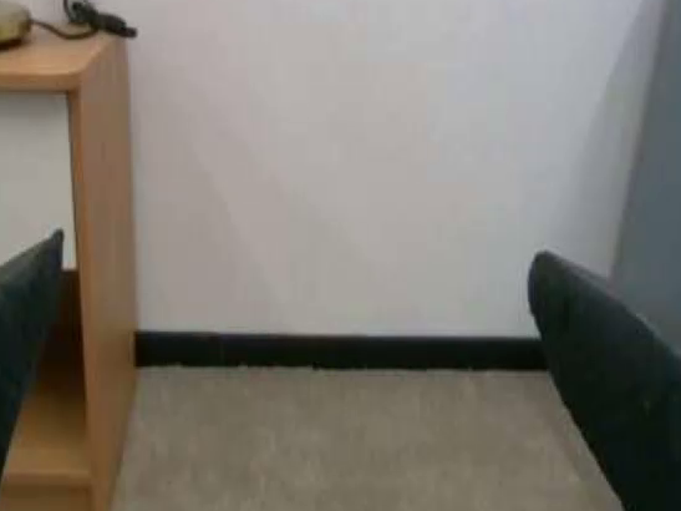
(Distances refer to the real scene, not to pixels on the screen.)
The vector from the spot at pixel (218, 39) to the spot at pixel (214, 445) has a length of 46.6cm.
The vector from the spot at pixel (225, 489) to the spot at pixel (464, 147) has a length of 56.3cm.
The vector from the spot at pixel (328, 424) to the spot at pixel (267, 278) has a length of 21.3cm.
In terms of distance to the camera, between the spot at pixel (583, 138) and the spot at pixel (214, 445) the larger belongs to the spot at pixel (583, 138).
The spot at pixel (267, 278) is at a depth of 104.4cm.
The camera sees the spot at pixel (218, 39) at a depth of 92.6cm.
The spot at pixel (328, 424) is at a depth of 97.9cm.
